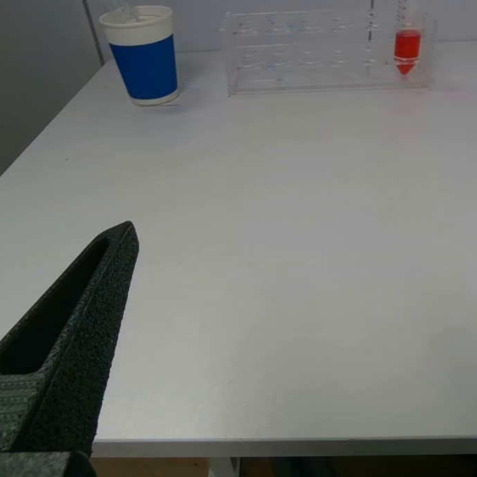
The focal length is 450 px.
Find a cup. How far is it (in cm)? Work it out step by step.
Location: (138, 32)
Edge pixels: (115, 58), (174, 53)
Apparent size = sqrt((174 - 115)**2 + (58 - 53)**2) = 59 px
Actual size ~ 6.6 cm
Distance from the camera = focal length * actual size / apparent size = 450 * 6.6 / 59 = 50.3 cm
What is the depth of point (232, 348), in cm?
25.8
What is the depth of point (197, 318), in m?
0.276
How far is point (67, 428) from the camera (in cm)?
7.8
